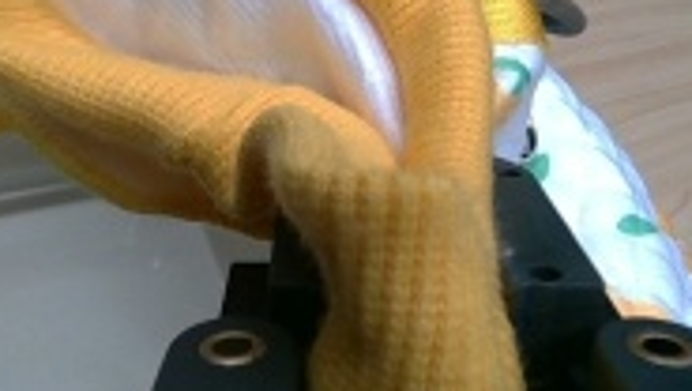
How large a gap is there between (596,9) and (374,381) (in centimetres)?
50.8

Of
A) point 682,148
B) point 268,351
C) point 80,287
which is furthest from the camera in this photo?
point 682,148

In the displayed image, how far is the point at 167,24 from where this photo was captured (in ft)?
0.311

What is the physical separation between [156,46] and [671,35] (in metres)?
0.501

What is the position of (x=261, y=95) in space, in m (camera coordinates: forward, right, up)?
(0.081, -0.008, 0.010)

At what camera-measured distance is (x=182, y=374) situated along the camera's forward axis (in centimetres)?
7.0

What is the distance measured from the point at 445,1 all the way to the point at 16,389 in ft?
0.798

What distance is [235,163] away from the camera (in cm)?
8.0

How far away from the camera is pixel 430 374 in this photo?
0.064m

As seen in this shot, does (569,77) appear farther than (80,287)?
Yes

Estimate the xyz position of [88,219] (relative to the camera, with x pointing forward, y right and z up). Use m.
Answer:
(0.326, -0.104, -0.010)

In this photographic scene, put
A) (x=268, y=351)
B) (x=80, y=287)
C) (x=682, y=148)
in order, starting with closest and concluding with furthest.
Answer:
(x=268, y=351) < (x=80, y=287) < (x=682, y=148)

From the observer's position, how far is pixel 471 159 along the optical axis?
80 millimetres

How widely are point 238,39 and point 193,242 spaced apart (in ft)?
0.813

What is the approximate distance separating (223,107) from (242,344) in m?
0.023

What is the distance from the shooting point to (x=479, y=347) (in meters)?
0.065

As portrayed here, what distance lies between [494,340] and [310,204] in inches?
0.73

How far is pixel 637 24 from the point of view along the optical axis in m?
0.531

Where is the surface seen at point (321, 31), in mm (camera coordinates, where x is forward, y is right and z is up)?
(90, -3, 18)

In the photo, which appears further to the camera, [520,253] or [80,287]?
[80,287]

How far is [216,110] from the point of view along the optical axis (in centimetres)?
8.0

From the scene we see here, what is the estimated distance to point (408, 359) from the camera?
0.065 meters
